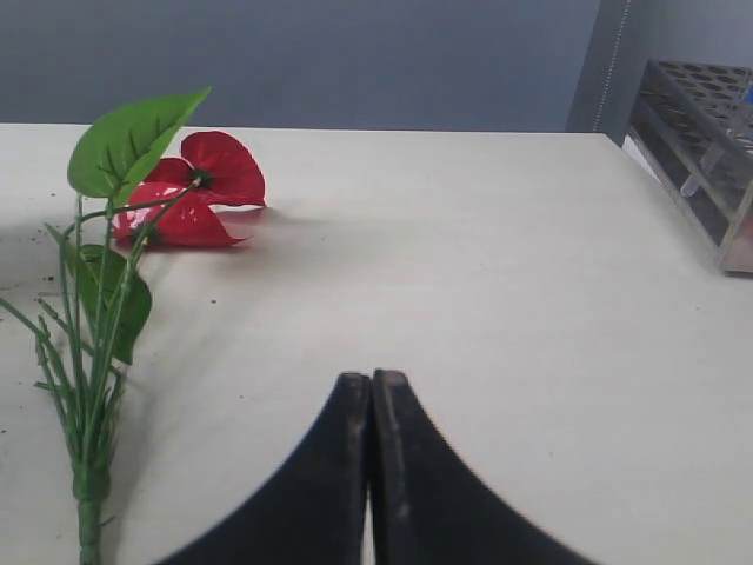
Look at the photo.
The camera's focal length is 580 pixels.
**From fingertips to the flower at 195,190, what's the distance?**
36.9 cm

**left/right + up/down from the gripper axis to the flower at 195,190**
13.4 cm to the left / 3.6 cm down

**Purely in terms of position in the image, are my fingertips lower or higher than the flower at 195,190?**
lower

